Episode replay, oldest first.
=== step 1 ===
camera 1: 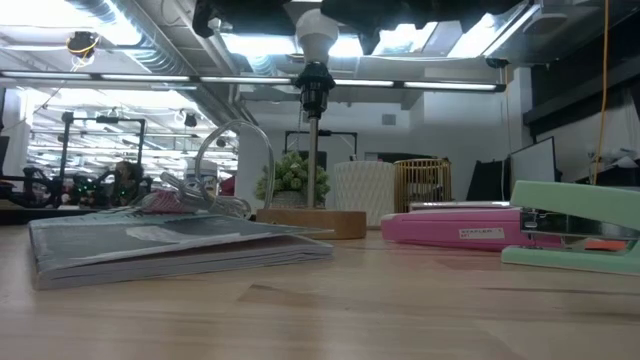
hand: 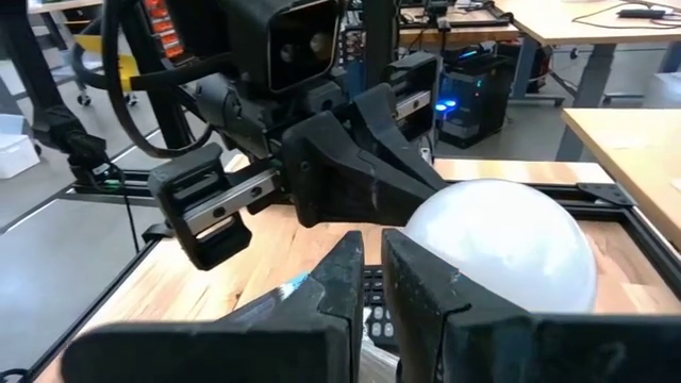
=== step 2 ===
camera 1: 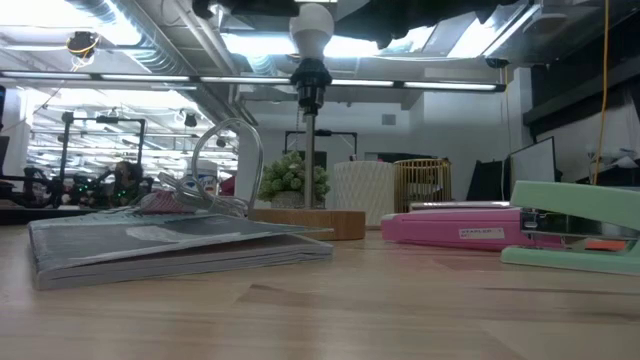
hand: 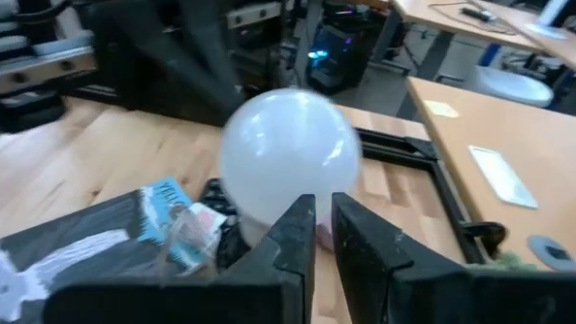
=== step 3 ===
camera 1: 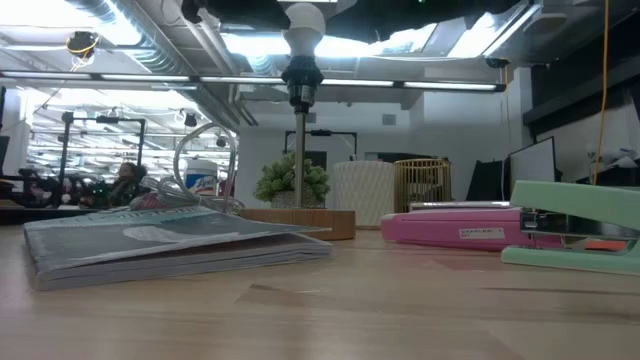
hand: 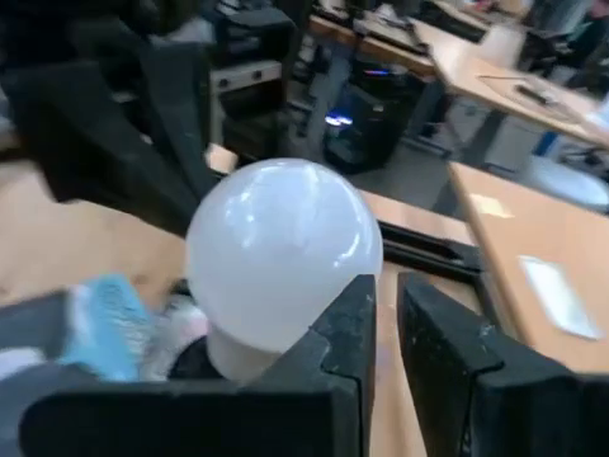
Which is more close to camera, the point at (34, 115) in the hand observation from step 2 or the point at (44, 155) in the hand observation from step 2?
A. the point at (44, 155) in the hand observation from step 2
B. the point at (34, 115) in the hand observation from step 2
B
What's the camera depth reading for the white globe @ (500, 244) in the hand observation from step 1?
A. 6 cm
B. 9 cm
B
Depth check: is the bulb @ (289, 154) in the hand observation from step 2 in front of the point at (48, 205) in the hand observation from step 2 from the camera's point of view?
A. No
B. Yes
B
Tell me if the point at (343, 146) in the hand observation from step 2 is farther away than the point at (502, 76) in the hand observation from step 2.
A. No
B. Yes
A
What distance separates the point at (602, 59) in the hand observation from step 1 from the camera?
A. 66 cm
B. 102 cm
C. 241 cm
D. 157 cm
D
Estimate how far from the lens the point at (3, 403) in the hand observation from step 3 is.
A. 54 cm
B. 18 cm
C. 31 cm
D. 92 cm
C
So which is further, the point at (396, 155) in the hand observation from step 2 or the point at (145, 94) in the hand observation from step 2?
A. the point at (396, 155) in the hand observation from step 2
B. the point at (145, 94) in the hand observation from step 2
A
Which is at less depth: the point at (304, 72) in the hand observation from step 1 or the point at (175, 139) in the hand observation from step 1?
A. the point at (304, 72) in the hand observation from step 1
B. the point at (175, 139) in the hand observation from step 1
A
